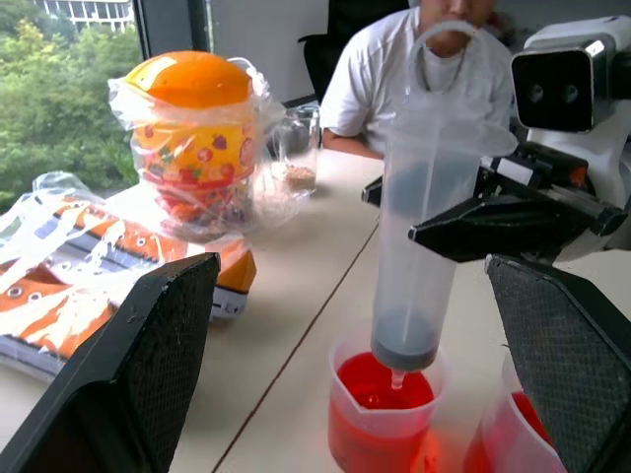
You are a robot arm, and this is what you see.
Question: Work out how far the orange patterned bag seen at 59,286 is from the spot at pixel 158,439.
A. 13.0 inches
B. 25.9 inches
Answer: A

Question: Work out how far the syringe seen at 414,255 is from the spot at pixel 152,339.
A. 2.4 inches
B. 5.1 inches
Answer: B

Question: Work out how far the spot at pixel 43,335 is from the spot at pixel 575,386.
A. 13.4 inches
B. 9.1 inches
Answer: A

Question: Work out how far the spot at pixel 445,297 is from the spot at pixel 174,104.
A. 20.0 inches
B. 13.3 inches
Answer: B

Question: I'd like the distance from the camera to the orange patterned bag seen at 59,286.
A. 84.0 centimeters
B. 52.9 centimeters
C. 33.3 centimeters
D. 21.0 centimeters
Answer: C

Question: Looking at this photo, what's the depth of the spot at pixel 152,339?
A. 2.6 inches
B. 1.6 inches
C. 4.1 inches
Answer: A

